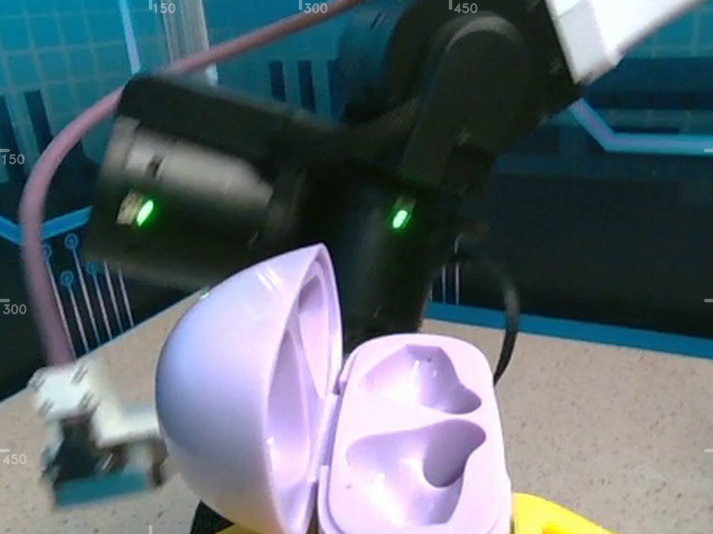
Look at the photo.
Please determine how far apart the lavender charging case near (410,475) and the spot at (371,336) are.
16cm
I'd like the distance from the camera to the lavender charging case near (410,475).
8cm
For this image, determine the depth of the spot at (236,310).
7cm
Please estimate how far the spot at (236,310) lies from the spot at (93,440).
20cm
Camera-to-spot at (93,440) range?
24cm
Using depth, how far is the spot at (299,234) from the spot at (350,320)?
3cm
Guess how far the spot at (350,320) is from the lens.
24cm
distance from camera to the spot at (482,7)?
22cm
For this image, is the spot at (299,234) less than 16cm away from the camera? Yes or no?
No
